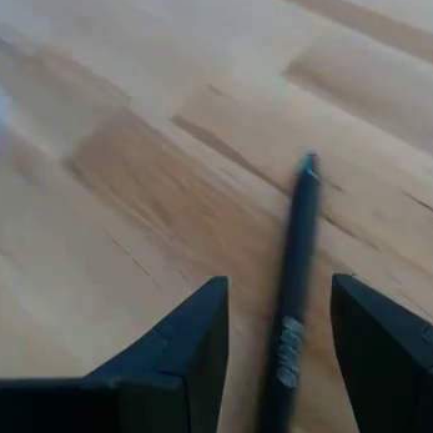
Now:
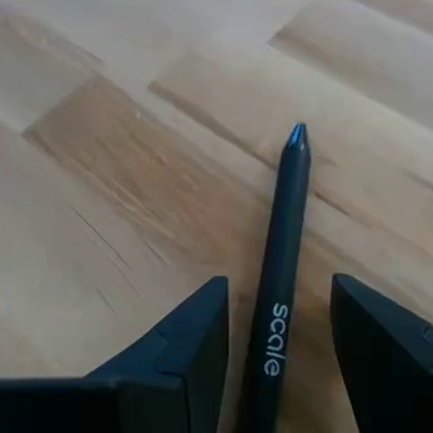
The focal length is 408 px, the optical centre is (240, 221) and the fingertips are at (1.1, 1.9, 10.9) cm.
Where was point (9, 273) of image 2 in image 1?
[48, 289]
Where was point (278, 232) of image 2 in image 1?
[293, 253]
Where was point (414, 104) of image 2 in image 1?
[419, 132]
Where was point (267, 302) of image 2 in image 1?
[281, 316]
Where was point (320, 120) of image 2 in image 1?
[330, 148]
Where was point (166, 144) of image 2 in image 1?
[189, 173]
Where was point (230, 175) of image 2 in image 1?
[247, 201]
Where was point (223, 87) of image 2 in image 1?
[240, 119]
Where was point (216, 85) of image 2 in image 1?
[233, 116]
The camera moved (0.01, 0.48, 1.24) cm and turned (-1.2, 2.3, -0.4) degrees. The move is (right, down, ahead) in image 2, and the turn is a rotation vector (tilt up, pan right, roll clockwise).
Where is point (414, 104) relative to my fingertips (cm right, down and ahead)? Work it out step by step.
Match in image 1: (419, 132)
Lens distortion: small
With the camera's turn undone = (419, 132) rotated by (1.2, -2.3, 0.4) degrees = (401, 126)
Shift in y = 126 - 104 = 22 px
Pixels from centre = 126 - 221 = -95 px
Depth = (focal length * move down - pixels from centre * move ahead) / shift = (408 * 0.48 - (-95) * 1.24) / 22 = (195.84 - (-117.8)) / 22 = 313.64 / 22 = 14.3 cm
Right of the camera = (x - centre x) * depth / focal length = (414 - 240) * 14.3 / 408 = 6.1 cm
Down from the camera = (y - centre y) * depth / focal length = (104 - 221) * 14.3 / 408 = -4.1 cm
Offset = (right, down, depth) - fingertips = (6.1, -4.1, 14.3) - (1.1, 1.9, 10.9) = (5.0, -6.0, 3.4) cm
If I closed now, would that point be between the fingertips? no
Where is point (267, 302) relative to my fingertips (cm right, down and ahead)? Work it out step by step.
Match in image 1: (281, 316)
Lens distortion: small
With the camera's turn undone = (281, 316) rotated by (1.2, -2.3, 0.4) degrees = (264, 307)
Shift in y = 307 - 302 = 5 px, too small to triangulate
Estimated depth ≈ 10.9 cm
Right of the camera = (x - centre x) * depth / focal length = (267 - 240) * 10.9 / 408 = 0.7 cm
Down from the camera = (y - centre y) * depth / focal length = (302 - 221) * 10.9 / 408 = 2.2 cm
Offset = (right, down, depth) - fingertips = (0.7, 2.2, 10.9) - (1.1, 1.9, 10.9) = (-0.4, 0.3, 0.0) cm
If I closed now, would that point be between the fingertips? yes
